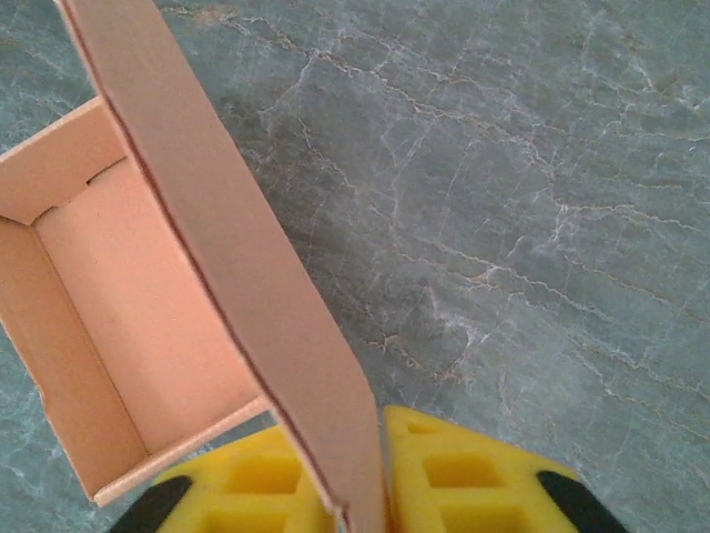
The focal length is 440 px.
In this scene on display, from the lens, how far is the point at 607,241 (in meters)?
0.202

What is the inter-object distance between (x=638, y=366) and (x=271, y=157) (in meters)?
0.201

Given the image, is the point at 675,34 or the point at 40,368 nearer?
the point at 40,368

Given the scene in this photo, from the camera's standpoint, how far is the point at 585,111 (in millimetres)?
208

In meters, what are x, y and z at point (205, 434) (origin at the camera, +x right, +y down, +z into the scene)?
(-0.059, 0.066, 0.167)

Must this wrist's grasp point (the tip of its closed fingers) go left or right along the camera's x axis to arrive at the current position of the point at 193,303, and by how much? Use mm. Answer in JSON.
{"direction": "left", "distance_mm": 82}

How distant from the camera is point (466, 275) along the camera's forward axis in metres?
0.206

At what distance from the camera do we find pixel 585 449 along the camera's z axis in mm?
195

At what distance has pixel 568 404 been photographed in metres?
0.198

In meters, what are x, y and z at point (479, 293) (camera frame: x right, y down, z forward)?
(0.057, 0.015, 0.205)

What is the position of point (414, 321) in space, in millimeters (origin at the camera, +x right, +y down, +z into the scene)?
(26, 28, 206)

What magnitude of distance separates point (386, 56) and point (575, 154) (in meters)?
0.105

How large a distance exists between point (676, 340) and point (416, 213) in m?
0.132

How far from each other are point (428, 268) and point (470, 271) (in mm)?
20

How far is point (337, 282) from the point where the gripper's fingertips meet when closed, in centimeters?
12.1

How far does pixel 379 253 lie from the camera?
0.210 m

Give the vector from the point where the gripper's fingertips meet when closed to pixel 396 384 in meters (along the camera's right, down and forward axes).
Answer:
(0.017, 0.022, 0.111)

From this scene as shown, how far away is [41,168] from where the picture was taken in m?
0.194

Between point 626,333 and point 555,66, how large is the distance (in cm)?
13.2

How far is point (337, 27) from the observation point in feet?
0.728

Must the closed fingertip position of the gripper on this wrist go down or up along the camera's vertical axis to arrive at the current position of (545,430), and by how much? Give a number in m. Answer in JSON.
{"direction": "down", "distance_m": 0.042}

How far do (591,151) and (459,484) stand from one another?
0.187m

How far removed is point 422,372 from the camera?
0.204 m
